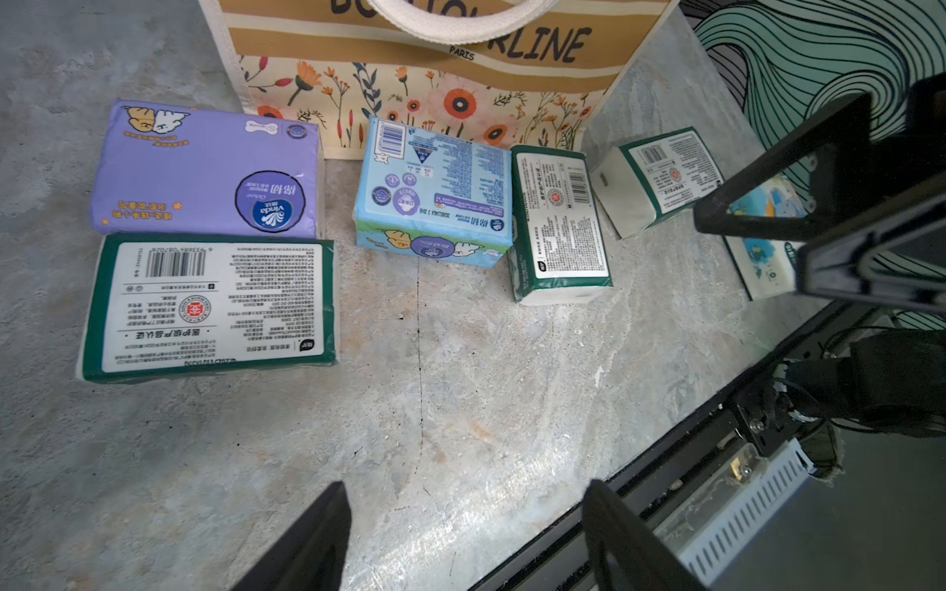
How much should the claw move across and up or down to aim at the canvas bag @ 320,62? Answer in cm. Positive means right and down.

-11.6, -12.8

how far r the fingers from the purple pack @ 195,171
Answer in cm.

27.4

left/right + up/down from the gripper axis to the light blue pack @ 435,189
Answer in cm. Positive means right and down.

-2.7, -4.0

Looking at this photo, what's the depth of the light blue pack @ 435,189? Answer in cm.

28.3

